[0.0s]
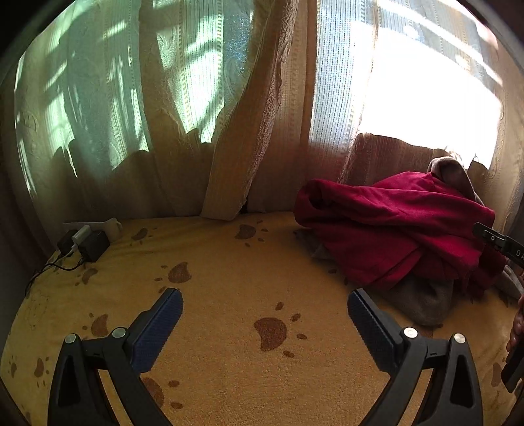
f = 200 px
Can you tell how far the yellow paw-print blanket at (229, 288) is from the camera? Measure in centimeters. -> 26.0 cm.
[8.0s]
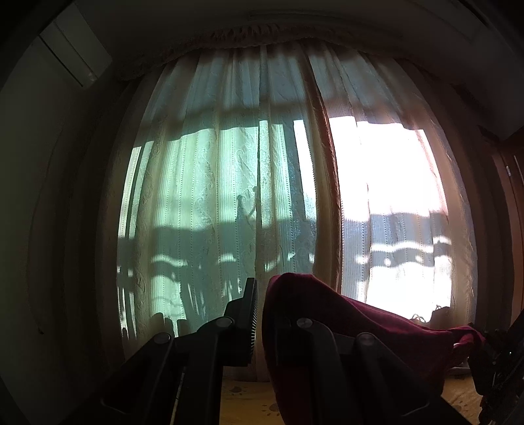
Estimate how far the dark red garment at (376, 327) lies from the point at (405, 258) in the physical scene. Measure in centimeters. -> 69.0 cm.
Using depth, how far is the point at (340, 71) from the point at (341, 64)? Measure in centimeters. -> 10.3 cm.
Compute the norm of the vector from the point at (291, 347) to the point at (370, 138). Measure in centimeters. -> 84.3 cm.
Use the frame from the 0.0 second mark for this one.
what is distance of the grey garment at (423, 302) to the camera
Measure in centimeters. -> 18.6 cm.
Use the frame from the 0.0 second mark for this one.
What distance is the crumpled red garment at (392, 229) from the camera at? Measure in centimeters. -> 22.7 cm.
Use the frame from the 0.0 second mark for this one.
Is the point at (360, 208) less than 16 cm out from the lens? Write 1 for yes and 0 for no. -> 0
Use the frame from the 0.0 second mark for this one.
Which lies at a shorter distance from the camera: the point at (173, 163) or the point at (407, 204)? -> The point at (407, 204).
